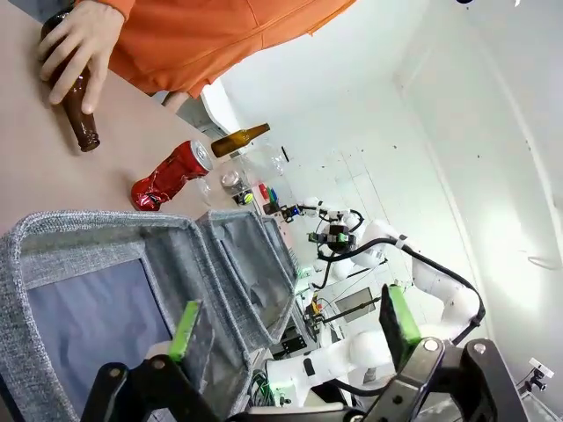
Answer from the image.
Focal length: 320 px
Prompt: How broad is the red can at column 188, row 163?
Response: 0.044 meters

